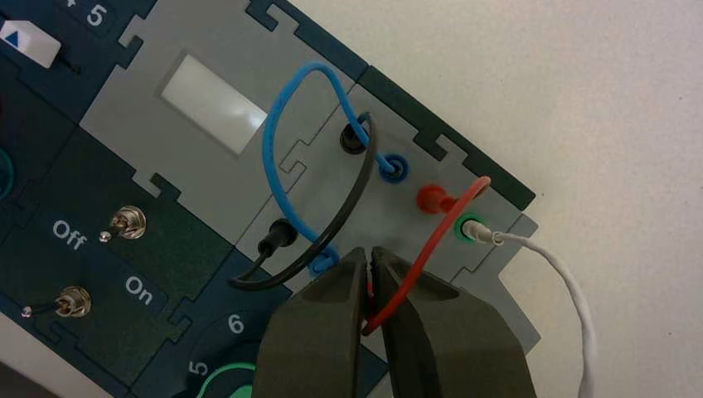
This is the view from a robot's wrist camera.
camera range to pixel [187, 127] (centimetres): 16.9
pixel [135, 366] depth from viewpoint (centimetres): 18.3
nearer item, pixel [187, 101] vs pixel [339, 34]: pixel [187, 101]
est. distance pixel [339, 34] to pixel [135, 366] (centimetres): 23.5
viewer distance to pixel [517, 83] (centimetres): 23.8
